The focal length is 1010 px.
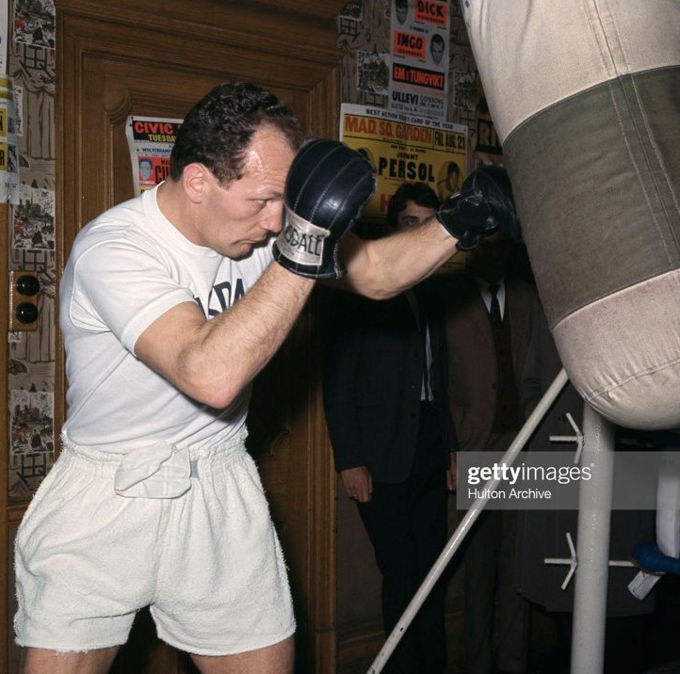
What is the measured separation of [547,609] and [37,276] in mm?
2005

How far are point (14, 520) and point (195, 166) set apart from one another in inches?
51.9

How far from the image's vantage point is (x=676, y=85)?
1.64 metres

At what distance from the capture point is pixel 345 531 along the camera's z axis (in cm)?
364

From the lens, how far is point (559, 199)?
65.8 inches

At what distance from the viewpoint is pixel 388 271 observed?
232cm

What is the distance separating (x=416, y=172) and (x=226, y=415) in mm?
1969

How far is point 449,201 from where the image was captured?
7.27 feet

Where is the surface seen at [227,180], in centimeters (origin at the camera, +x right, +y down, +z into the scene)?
(-22, -31, 199)

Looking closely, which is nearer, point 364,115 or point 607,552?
point 607,552

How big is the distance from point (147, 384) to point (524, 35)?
981mm

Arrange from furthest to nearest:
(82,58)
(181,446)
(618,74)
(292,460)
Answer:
1. (292,460)
2. (82,58)
3. (181,446)
4. (618,74)

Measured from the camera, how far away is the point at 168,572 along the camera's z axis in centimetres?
202

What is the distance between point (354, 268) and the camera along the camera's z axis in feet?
7.66

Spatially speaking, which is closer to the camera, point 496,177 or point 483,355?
point 496,177

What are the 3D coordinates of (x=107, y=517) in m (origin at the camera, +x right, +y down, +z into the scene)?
(-0.46, 0.36, 2.00)

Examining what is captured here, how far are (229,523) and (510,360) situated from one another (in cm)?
184

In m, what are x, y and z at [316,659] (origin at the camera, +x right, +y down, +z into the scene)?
(-0.08, 1.13, 3.55)

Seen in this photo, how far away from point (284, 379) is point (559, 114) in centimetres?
195

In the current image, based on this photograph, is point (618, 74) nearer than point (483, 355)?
Yes

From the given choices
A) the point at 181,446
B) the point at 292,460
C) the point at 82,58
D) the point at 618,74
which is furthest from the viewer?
the point at 292,460

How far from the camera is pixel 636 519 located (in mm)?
3381

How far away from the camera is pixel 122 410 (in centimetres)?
204
